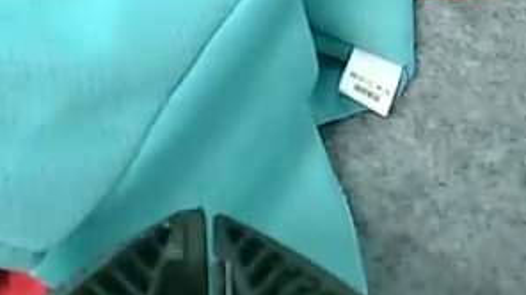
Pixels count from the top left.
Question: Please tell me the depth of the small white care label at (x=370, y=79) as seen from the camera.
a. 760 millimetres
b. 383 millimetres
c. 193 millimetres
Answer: c. 193 millimetres

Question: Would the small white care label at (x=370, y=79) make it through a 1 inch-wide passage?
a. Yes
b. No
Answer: a. Yes

